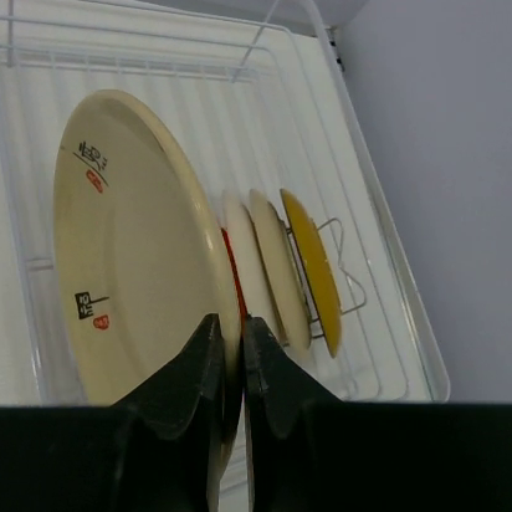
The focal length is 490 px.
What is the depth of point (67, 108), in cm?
44.4
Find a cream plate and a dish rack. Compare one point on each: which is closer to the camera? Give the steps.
Cream plate: pixel (271, 235), depth ≈ 34.9 cm
Dish rack: pixel (250, 93), depth ≈ 55.6 cm
Compare the depths: 34.9 < 55.6
Answer: cream plate
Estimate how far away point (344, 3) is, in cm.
65.5
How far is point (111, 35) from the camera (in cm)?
49.2
